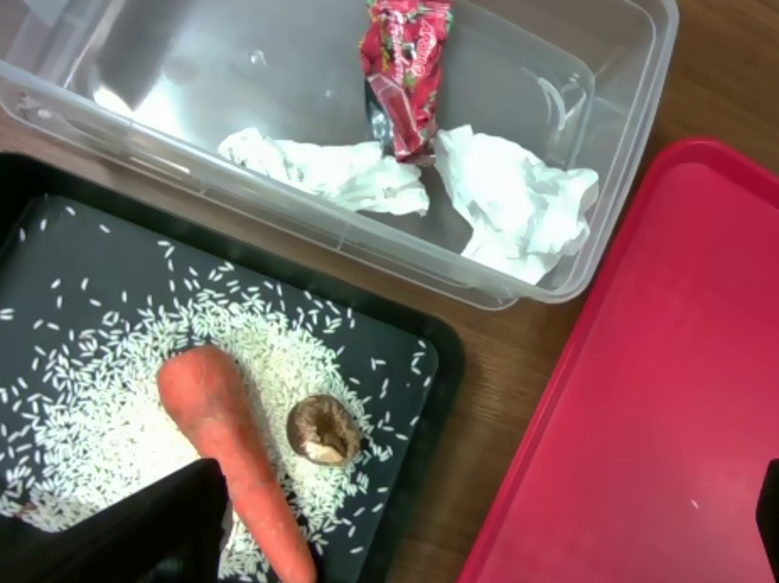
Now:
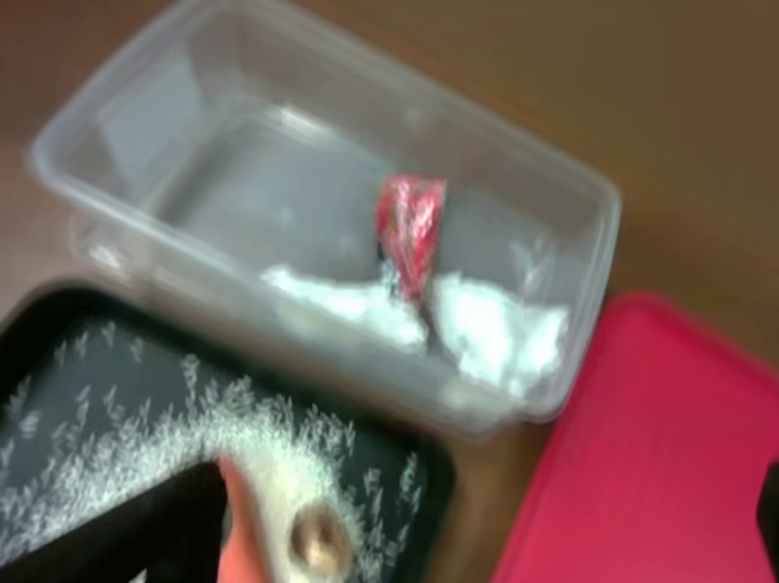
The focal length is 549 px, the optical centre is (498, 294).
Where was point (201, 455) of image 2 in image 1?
[190, 348]
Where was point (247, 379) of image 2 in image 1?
[228, 266]
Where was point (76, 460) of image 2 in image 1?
[60, 358]
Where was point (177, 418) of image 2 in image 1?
[158, 311]
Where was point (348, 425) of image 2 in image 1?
[346, 311]
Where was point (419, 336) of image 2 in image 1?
[421, 204]
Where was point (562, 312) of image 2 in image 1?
[592, 175]
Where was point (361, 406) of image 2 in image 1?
[359, 285]
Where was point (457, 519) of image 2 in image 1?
[473, 405]
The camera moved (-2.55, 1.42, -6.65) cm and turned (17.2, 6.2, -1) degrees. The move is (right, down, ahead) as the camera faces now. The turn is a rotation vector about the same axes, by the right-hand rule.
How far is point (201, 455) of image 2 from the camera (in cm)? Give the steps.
Match in image 1: (190, 348)
Lens distortion: small
Corrected for the turn = (190, 348) rotated by (-17.2, -6.2, 1) degrees = (73, 529)
Parallax in x = 73 - 201 = -128 px
Pixels from centre = 73 - 498 = -425 px
Depth = (focal length * move right - pixels from centre * move ahead) / parallax = (549 * (-2.55) - (-425) * (-6.65)) / (-128) = (-1399.95 - 2826.25) / (-128) = -4226.2 / (-128) = 33.0 cm
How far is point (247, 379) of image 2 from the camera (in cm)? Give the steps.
Match in image 1: (228, 266)
Lens distortion: small
Corrected for the turn = (228, 266) rotated by (-17.2, -6.2, 1) degrees = (139, 432)
Parallax in x = 139 - 247 = -108 px
Pixels from centre = 139 - 498 = -359 px
Depth = (focal length * move right - pixels from centre * move ahead) / parallax = (549 * (-2.55) - (-359) * (-6.65)) / (-108) = (-1399.95 - 2387.35) / (-108) = -3787.3 / (-108) = 35.1 cm
